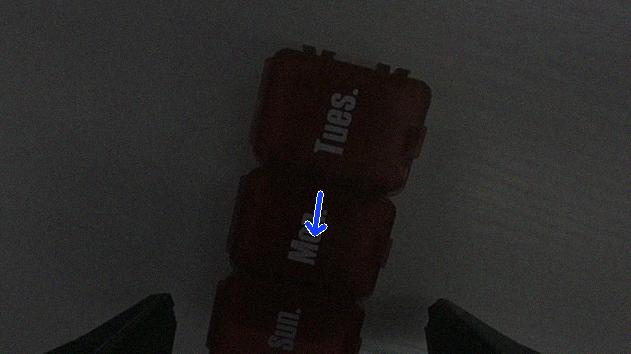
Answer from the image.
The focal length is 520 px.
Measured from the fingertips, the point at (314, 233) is 32 millimeters away.
